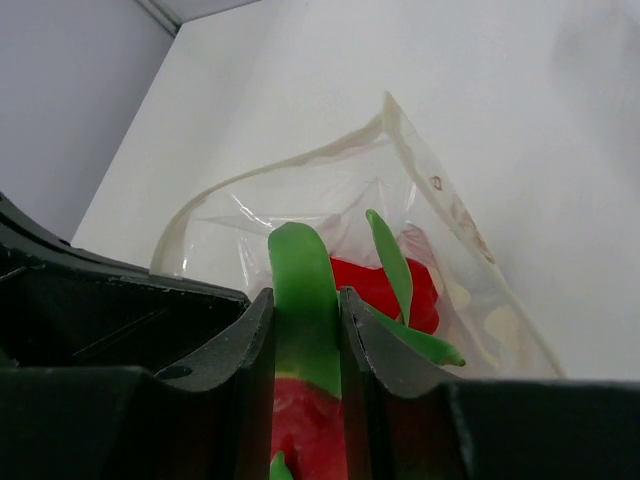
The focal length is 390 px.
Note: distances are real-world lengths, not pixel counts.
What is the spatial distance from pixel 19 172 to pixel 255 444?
0.75 metres

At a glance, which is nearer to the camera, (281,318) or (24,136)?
(281,318)

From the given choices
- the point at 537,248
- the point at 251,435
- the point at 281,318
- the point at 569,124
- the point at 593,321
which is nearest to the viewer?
the point at 251,435

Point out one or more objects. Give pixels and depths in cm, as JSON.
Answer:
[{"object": "fruit", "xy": [301, 410], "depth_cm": 15.3}]

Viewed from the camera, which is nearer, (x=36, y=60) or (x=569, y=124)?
(x=569, y=124)

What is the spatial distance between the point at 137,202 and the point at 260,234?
0.27m

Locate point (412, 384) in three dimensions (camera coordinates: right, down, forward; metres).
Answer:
(0.016, 0.024, 0.066)

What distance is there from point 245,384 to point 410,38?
0.44 m

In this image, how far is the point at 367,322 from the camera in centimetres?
10.7

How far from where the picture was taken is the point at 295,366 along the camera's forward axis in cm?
13.9

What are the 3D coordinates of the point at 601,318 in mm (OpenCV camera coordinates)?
(175, 47, 241)

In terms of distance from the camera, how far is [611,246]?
25.3cm

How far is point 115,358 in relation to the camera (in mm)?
151

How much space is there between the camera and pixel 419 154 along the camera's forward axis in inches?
14.16

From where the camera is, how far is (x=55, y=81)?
65.5 centimetres

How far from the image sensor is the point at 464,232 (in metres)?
0.30

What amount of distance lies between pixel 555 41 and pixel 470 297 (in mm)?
235

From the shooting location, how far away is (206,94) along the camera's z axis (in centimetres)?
60.2
